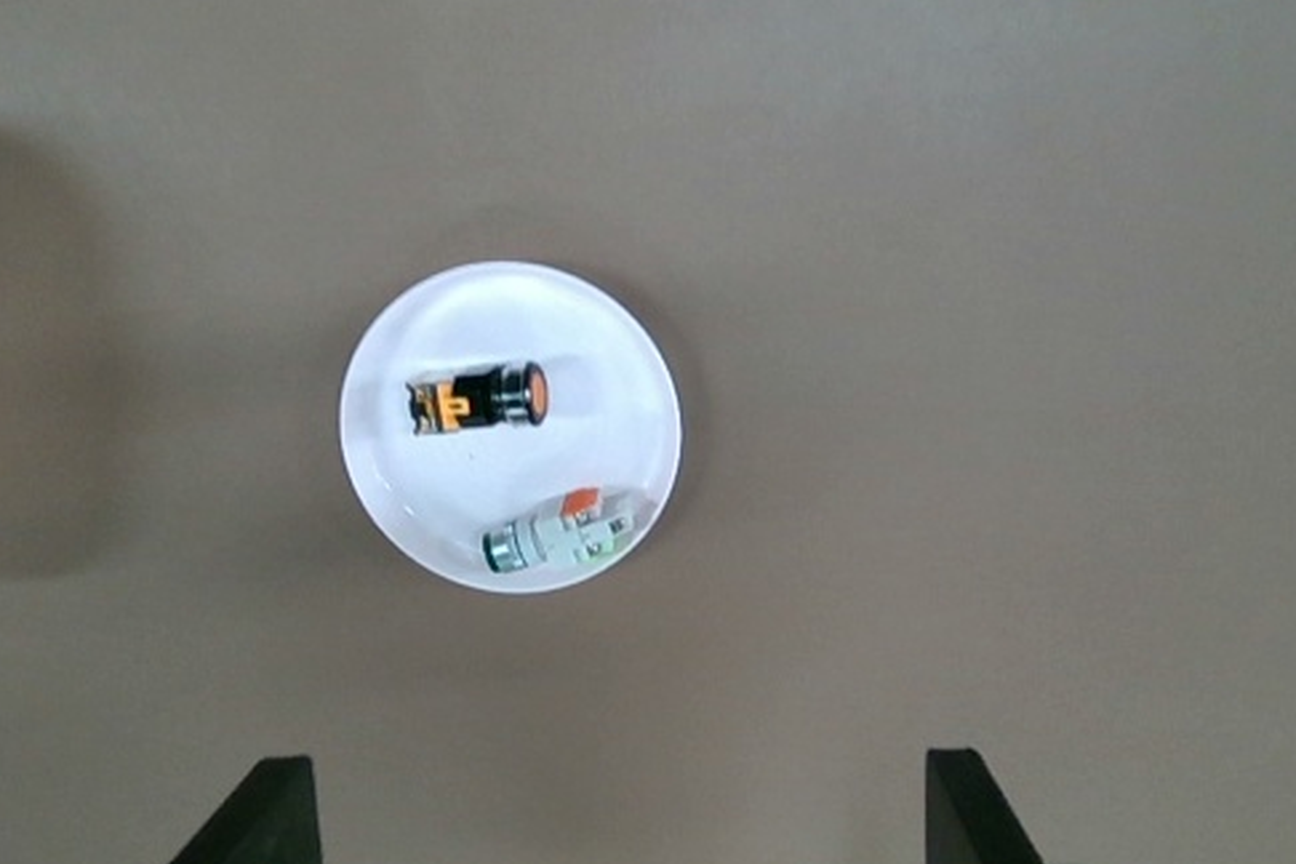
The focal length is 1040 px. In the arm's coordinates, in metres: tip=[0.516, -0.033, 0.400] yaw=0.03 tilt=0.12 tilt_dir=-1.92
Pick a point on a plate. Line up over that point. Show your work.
Plate: pixel (444, 486)
Where the gripper would land: (692, 339)
Gap right in the image ≈ -0.139 m
Gap up in the image ≈ -0.081 m
Image right, in the arm's axes = (cos(yaw), sin(yaw)) = (cos(0.03), sin(0.03)) = (1.000, 0.030)
Image up, in the arm's axes = (-sin(yaw), cos(yaw)) = (-0.030, 1.000)
Move = gap right × image right + gap up × image up = -0.139 × (1.000, 0.030) + (-0.081) × (-0.030, 1.000) = (-0.137, -0.085) m
Target = tip + move = (0.516, -0.033) + (-0.137, -0.085) = (0.379, -0.118) m
Distance to move = √((-0.137)² + (-0.085)²) = 0.161 m
Lined up already (within 0.02 m)? 0.161 ≥ 0.02, so no
